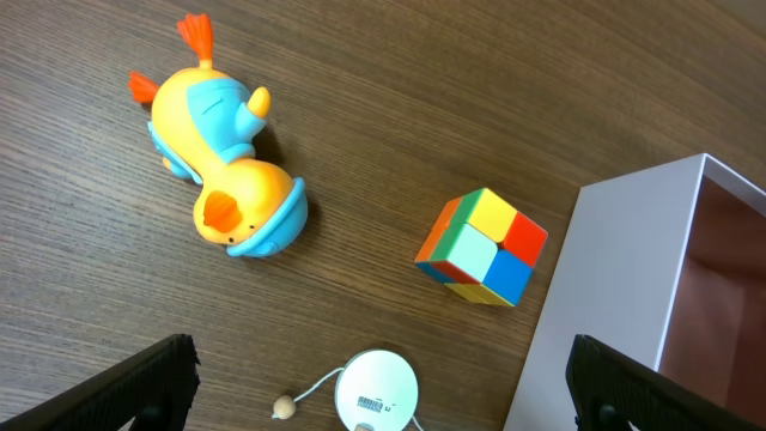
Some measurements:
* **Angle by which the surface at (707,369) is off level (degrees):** 1
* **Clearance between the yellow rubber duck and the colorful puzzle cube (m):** 0.074
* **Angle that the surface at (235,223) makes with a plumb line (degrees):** 55
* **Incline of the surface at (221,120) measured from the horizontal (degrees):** 17
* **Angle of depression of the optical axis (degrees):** 71
